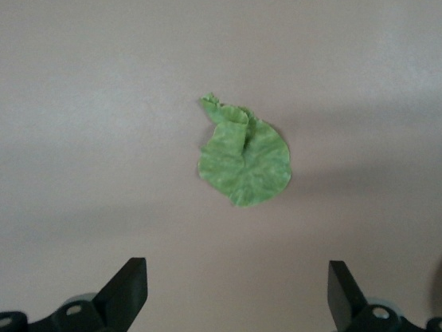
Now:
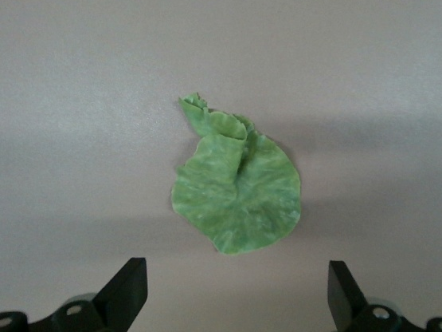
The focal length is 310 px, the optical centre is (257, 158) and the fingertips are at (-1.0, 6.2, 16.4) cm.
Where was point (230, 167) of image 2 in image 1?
[238, 144]
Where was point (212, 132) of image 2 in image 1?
[224, 120]
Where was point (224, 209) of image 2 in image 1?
[236, 174]
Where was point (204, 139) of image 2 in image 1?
[218, 125]
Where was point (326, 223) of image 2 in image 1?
[310, 181]
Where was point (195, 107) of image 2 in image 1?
[211, 103]
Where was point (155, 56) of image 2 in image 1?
[180, 68]
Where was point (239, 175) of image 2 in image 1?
[245, 149]
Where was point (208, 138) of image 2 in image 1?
[221, 124]
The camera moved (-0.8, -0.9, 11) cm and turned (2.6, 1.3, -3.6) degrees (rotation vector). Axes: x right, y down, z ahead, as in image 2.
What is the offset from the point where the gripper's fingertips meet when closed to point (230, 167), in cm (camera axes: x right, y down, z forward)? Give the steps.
Same point in image 1: (238, 144)
Lens distortion: small
With the camera's turn undone = (238, 144) rotated by (-2.6, -1.3, 3.6) degrees = (231, 157)
Parallax in y = 157 - 167 = -10 px
Pixels from centre = 157 - 158 = -1 px
Depth = (focal length * move down - pixels from centre * move ahead) / parallax = (310 * (-0.9) - (-1) * 11) / (-10) = (-279 - (-11)) / (-10) = -268 / (-10) = 26.8 cm
Right of the camera = (x - centre x) * depth / focal length = (230 - 257) * 26.8 / 310 = -2.3 cm
Down from the camera = (y - centre y) * depth / focal length = (167 - 158) * 26.8 / 310 = 0.8 cm
From the fingertips = (right, down, depth) - fingertips = (-2.3, 0.8, 26.8) - (-1.0, 6.2, 16.4) = (-1.3, -5.4, 10.4) cm
Would the fingertips close on that exact spot? no
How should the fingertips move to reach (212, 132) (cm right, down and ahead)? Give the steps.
Same point in image 1: (224, 120)
Lens distortion: small
With the camera's turn undone = (224, 120) rotated by (-2.6, -1.3, 3.6) degrees = (219, 132)
Parallax in x = 219 - 212 = 7 px, too small to triangulate
Depth by eye: about 26.1 cm
Right of the camera = (x - centre x) * depth / focal length = (212 - 257) * 26.1 / 310 = -3.8 cm
Down from the camera = (y - centre y) * depth / focal length = (132 - 158) * 26.1 / 310 = -2.2 cm
From the fingertips = (right, down, depth) - fingertips = (-3.8, -2.2, 26.1) - (-1.0, 6.2, 16.4) = (-2.8, -8.4, 9.7) cm
Would the fingertips close on that exact spot? no
